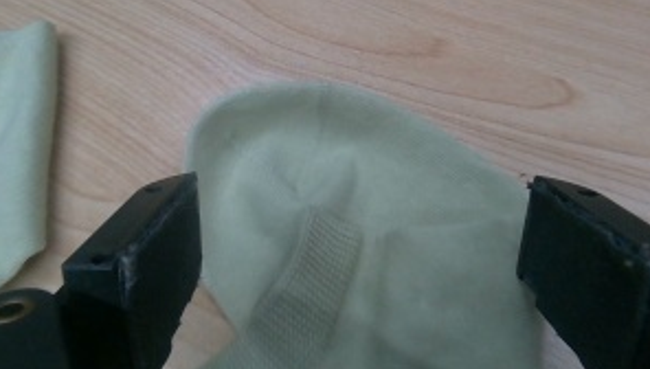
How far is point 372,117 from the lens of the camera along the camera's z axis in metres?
0.126

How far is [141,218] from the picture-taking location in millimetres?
77

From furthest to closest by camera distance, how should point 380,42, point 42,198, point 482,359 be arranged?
point 380,42
point 42,198
point 482,359

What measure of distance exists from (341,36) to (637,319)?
0.126 m

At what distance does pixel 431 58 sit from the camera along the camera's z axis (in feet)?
0.514

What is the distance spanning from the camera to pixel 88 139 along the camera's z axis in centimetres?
15.4

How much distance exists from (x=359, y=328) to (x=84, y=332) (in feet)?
0.173

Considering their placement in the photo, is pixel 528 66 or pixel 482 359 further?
pixel 528 66

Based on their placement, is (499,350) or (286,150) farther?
(286,150)

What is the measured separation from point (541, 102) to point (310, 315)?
97 millimetres

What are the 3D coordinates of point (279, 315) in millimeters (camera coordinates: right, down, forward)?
(-10, 29, 106)

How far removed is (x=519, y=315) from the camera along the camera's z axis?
9.6 centimetres

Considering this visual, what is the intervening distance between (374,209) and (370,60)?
6.3 cm

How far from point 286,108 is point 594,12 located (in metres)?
0.108

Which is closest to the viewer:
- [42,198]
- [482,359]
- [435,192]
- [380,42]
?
[482,359]

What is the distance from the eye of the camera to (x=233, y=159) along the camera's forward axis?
13.1 cm

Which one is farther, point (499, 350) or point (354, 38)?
point (354, 38)

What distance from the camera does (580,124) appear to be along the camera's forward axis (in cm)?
14.2

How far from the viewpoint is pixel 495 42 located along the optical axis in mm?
157

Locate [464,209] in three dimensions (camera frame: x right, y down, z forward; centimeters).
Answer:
(3.2, 0.6, 11.1)

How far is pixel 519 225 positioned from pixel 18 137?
5.60 inches

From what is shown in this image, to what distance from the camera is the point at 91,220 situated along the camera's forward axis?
140 millimetres

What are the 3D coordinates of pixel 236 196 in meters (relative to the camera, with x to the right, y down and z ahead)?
(-0.023, 0.003, 0.125)
